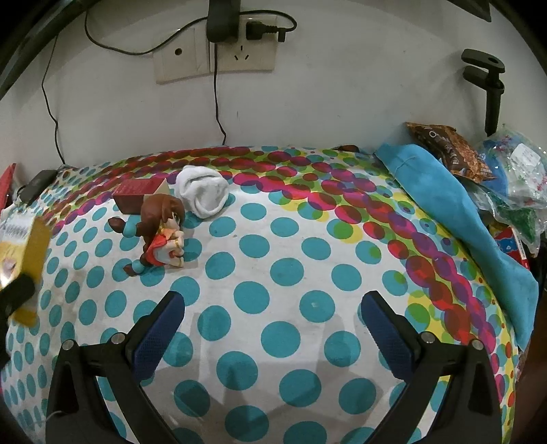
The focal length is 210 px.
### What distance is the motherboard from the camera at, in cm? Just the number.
Not visible

### depth from camera for the spot at <213, 82>
I need it in cm. Just the number.
22.4

### Give a pixel on the blue cloth, and its distance along the optical axis in cm.
<444, 205>, 17.2 centimetres

### Give me the depth of the spot at <170, 288>. I need it in cm. Just the number.
13.9

### Say the depth of the rolled white sock. I need it in cm. Just the number.
17.5

